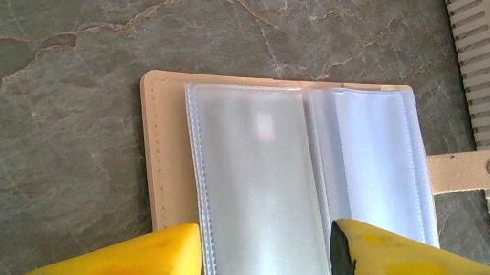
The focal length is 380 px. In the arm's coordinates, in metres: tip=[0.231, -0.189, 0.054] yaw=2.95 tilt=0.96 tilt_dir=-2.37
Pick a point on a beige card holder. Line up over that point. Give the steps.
Beige card holder: pixel (164, 158)
Spot straight below the gripper: (199, 234)
Gap right in the picture ≈ -0.012 m
Gap up in the picture ≈ 0.024 m
Picture right, in the arm's axes = (cos(yaw), sin(yaw)) = (cos(2.95), sin(2.95)) = (-0.982, 0.190)
Picture up, in the arm's axes = (-sin(yaw), cos(yaw)) = (-0.190, -0.982)
Move = gap right × picture right + gap up × picture up = -0.012 × (-0.982, 0.190) + 0.024 × (-0.190, -0.982) = (0.007, -0.026) m
Goal = tip + move = (0.231, -0.189) + (0.007, -0.026) = (0.238, -0.215) m
Distance to move = √(0.007² + (-0.026)²) = 0.027 m
Lined up before the move (within 0.02 m)? 0.027 ≥ 0.02, so no
